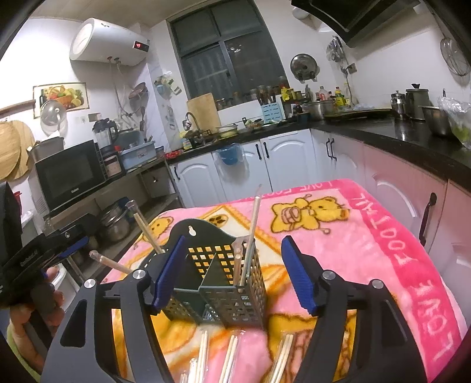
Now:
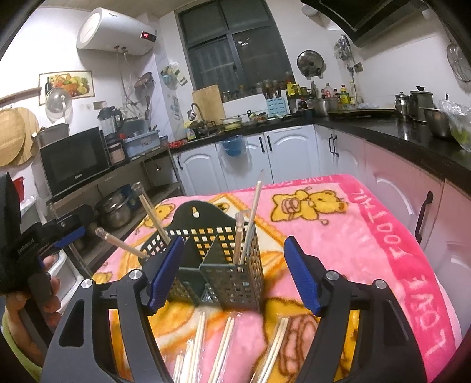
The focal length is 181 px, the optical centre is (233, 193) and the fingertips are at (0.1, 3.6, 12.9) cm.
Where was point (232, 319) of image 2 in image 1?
[236, 338]
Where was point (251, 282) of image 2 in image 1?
[253, 300]
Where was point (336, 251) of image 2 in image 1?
[340, 261]
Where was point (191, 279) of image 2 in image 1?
[191, 300]
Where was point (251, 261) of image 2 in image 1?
[252, 279]
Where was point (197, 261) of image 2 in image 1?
[196, 279]
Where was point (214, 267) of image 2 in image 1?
[214, 289]
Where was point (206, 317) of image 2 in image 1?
[208, 336]
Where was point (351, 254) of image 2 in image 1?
[355, 264]
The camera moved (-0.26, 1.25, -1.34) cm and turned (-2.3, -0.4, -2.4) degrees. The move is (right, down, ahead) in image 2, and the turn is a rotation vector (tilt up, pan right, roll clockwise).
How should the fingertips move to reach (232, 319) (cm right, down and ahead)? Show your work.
Same point in image 1: (236, 338)
Lens distortion: too large to triangulate
Depth ≈ 22.4 cm
Right of the camera ≈ -0.1 cm
Down from the camera ≈ 18.9 cm
From the fingertips = (right, down, depth) - fingertips = (-0.1, 18.9, 22.4) - (0.1, 3.6, 12.9) = (-0.2, 15.3, 9.5) cm
Between the fingers? no
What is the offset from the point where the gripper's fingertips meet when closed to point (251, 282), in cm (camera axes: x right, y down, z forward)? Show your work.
Same point in image 1: (253, 300)
Lens distortion: too large to triangulate
Depth ≈ 20.4 cm
Right of the camera ≈ 2.2 cm
Down from the camera ≈ 11.0 cm
From the fingertips = (right, down, depth) - fingertips = (2.2, 11.0, 20.4) - (0.1, 3.6, 12.9) = (2.1, 7.4, 7.5) cm
Between the fingers? no
